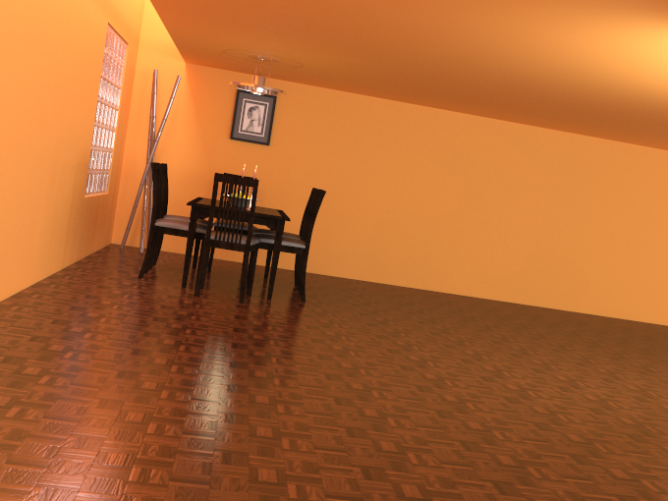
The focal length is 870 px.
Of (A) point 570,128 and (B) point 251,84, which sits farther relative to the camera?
(A) point 570,128

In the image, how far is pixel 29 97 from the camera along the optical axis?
4419 millimetres

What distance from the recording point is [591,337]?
6.72 m

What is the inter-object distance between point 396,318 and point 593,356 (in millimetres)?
1357

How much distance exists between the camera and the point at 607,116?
6.70m

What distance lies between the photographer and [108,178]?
7.36m

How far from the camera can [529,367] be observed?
4904 millimetres

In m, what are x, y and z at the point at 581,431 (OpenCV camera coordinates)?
(1.03, 0.75, 3.56)

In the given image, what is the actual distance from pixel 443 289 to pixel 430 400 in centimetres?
469

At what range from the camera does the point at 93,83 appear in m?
6.03

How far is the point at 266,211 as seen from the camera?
6.38 metres

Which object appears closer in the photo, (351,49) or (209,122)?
(351,49)

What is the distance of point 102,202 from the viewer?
7171 millimetres

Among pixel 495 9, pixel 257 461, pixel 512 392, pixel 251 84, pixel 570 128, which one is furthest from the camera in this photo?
pixel 570 128

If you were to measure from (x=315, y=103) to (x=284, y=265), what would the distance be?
1.53 m

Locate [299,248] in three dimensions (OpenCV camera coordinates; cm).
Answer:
(-24, -2, 614)

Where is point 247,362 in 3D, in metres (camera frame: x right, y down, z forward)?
(-0.39, 0.50, 3.89)

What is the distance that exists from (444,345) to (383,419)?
2.02 meters

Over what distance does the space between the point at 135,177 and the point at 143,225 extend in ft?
1.80

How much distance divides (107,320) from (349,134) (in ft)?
13.8

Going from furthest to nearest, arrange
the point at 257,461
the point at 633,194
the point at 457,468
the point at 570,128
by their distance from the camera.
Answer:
1. the point at 633,194
2. the point at 570,128
3. the point at 457,468
4. the point at 257,461

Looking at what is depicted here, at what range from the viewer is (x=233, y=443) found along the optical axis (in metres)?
2.71

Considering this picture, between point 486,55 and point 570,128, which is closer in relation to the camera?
point 486,55
